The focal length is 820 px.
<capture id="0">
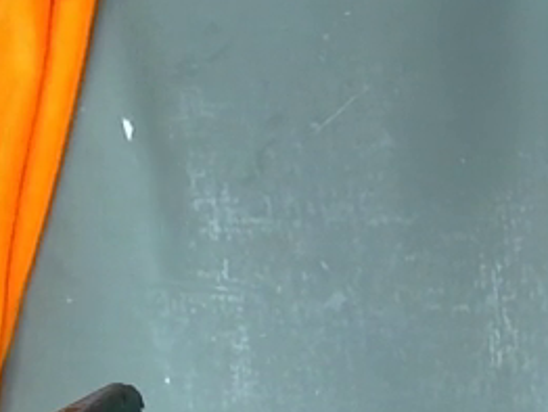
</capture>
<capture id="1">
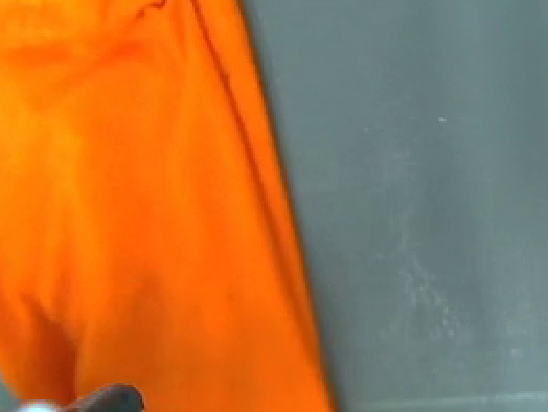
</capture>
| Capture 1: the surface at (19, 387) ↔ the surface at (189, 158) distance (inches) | 4.6 |
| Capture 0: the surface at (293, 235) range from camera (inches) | 10.5 |
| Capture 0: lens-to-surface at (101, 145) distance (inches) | 11.3 |
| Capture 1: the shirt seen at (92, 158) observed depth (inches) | 12.2 |
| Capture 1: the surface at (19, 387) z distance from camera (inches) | 13.1 |
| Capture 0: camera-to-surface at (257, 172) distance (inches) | 10.5 |
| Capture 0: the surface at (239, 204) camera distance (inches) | 10.7 |
